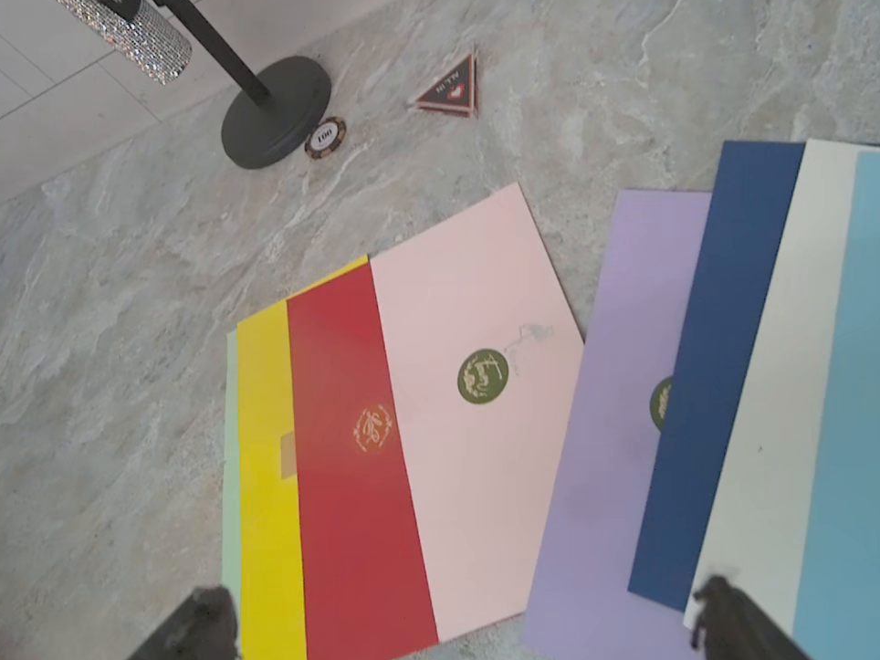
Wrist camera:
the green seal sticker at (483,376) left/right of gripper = Right.
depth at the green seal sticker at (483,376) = 33.7 centimetres.
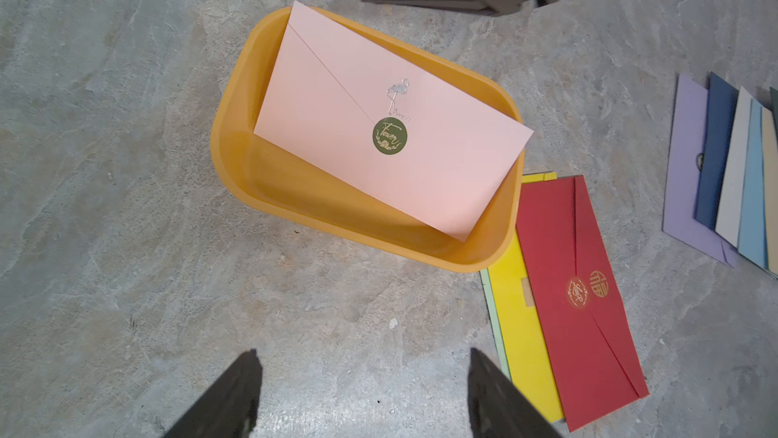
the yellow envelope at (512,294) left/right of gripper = Right.
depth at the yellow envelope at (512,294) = 30.3 centimetres.
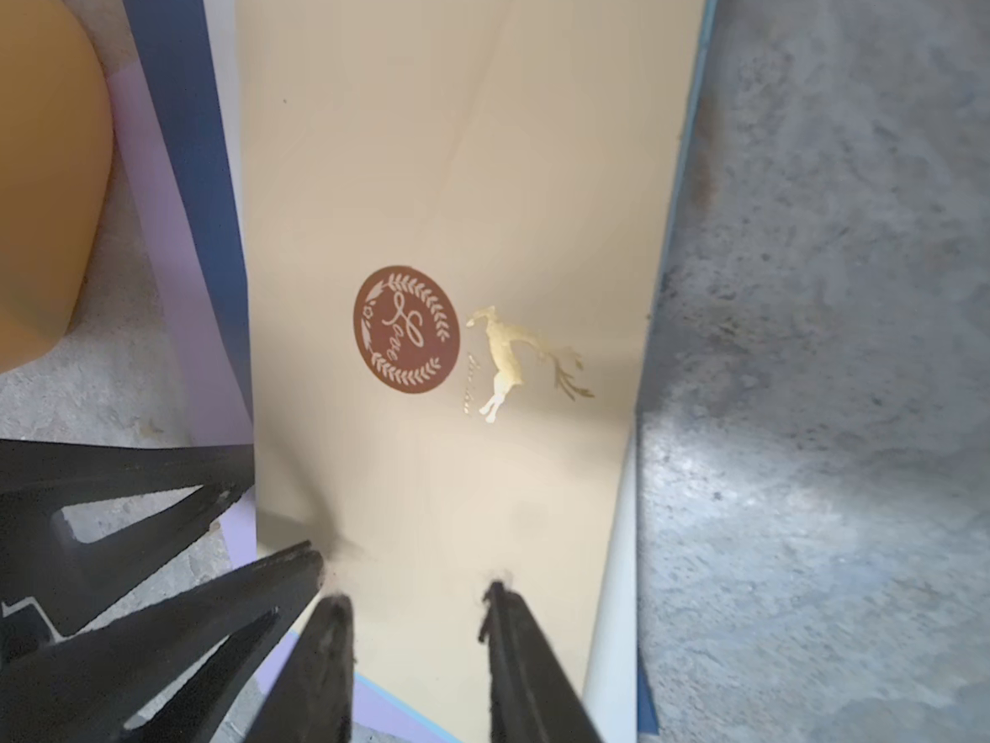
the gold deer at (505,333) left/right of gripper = Right.
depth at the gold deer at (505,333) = 13.5 centimetres.
